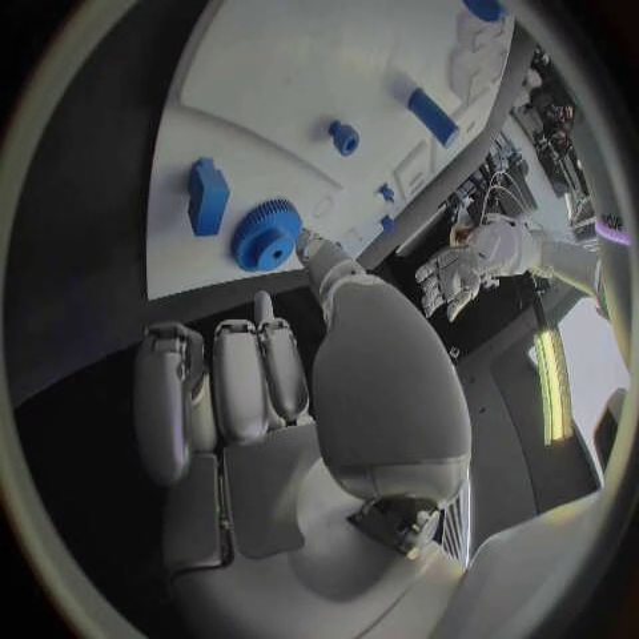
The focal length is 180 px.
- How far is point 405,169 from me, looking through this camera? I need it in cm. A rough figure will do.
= 17
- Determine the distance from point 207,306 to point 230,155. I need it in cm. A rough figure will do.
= 14
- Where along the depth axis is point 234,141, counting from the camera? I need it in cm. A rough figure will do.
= 7
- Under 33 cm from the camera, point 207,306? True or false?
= True
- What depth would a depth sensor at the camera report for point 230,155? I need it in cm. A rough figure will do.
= 7
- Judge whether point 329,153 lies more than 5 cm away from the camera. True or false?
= True
